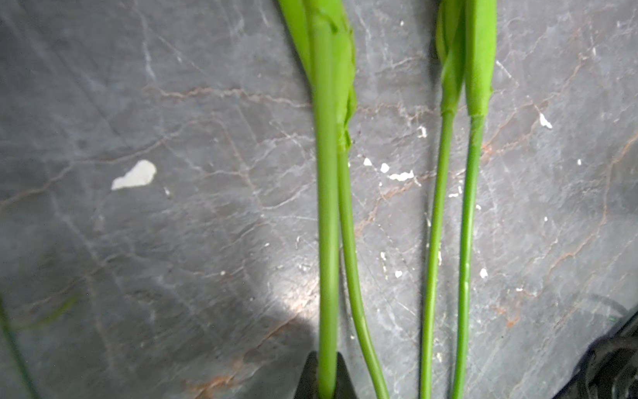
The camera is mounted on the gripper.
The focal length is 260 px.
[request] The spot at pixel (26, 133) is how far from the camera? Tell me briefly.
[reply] About 0.066 metres.
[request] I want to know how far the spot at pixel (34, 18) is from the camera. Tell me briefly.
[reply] Roughly 0.067 metres from the viewpoint.
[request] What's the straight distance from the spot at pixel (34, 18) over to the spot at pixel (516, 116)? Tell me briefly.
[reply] 0.205 metres or so.
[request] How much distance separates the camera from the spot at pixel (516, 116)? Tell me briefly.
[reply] About 0.153 metres.
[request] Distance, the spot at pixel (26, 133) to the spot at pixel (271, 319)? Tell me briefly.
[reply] approx 0.082 metres
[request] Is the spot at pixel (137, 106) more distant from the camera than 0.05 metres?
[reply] yes
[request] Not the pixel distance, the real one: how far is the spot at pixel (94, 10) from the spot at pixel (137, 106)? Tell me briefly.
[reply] Roughly 0.023 metres in a straight line.
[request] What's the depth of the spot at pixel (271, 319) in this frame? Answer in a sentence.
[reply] It's 0.092 metres away.
